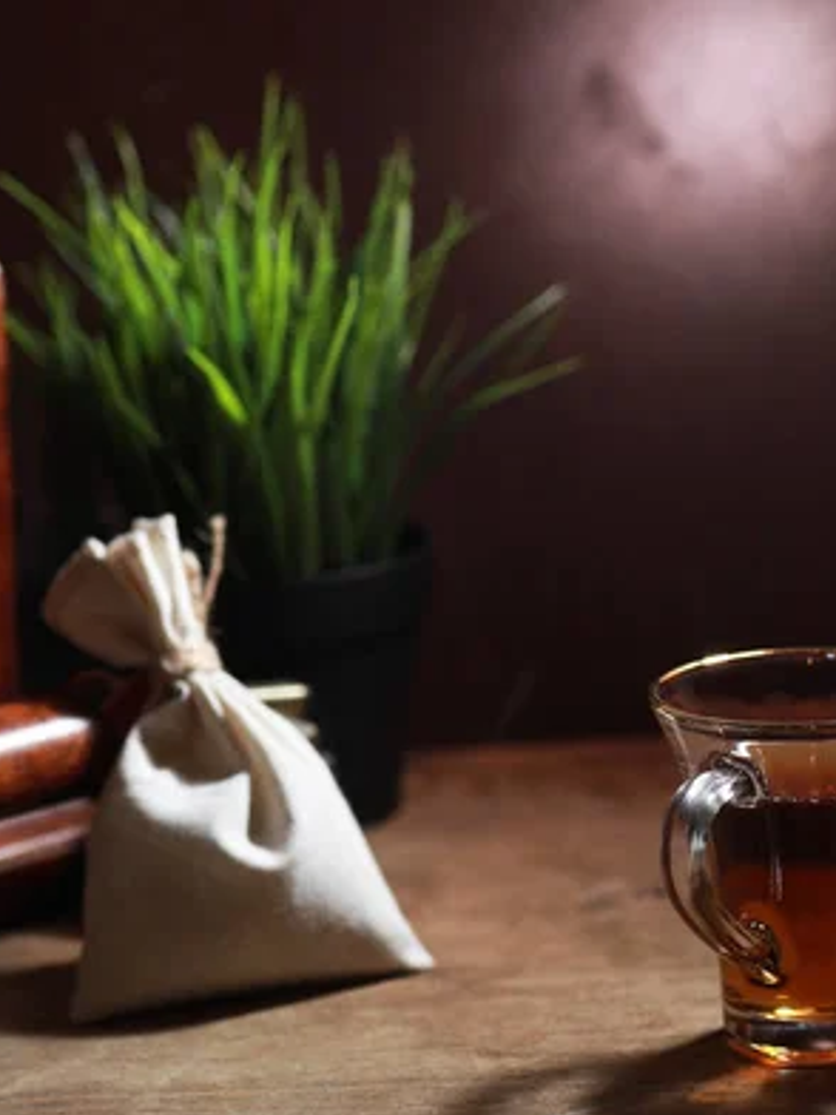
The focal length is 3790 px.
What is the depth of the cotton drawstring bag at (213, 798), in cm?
103.5
